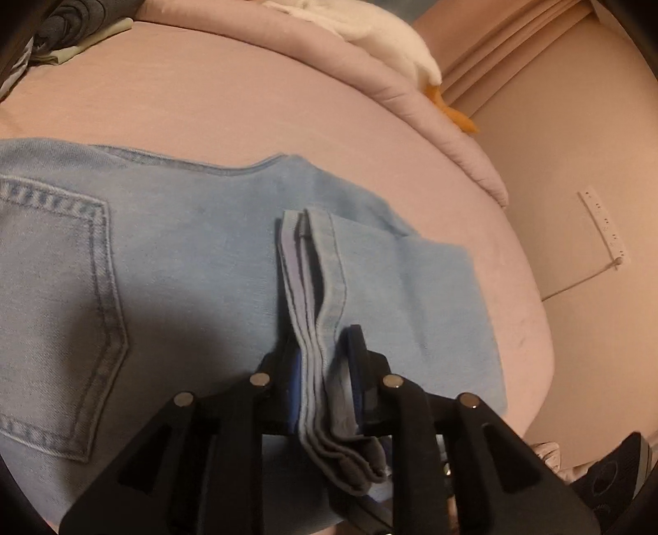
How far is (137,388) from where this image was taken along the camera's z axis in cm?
6.5

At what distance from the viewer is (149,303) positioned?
3.20 inches

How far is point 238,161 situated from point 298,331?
11.7 cm

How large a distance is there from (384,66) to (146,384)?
2.092ft

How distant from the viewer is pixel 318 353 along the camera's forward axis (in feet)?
0.344

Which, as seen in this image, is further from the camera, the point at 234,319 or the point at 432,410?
the point at 234,319

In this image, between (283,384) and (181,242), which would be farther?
(181,242)

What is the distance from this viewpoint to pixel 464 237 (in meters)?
0.332

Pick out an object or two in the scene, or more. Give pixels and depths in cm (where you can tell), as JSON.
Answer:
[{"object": "white plush goose", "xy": [394, 37]}, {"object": "pink bed", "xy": [246, 103], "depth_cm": 18.9}, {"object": "power strip", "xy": [605, 226]}, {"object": "stacked leg hems", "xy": [312, 268], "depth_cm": 12.7}]

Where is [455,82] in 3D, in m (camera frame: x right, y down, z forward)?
(0.730, -1.080, 1.043)

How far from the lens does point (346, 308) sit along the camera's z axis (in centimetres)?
12.6

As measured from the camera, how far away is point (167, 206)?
0.102m

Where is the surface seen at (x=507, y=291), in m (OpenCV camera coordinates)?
(0.302, 0.039, 0.355)

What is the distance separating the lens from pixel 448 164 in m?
0.511

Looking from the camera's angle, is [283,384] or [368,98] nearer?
[283,384]

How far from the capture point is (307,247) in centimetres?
13.2

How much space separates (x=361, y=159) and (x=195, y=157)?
175mm

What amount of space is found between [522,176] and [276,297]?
4.700ft
